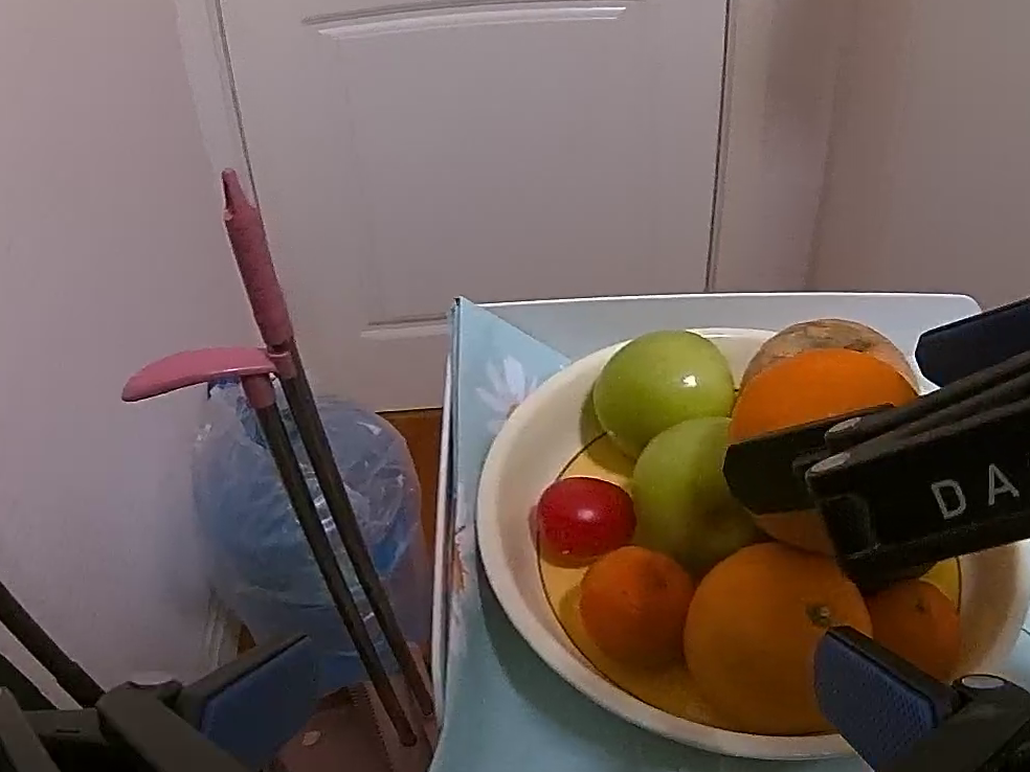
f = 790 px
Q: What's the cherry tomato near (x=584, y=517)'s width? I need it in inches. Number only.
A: 1.4
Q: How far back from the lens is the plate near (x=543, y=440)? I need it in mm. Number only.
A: 304
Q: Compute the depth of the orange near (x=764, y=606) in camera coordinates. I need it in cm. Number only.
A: 20.9
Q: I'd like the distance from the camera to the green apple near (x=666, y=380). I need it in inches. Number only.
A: 11.2
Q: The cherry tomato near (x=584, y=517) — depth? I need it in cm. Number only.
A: 26.8
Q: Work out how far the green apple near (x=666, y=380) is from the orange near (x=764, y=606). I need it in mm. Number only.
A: 104
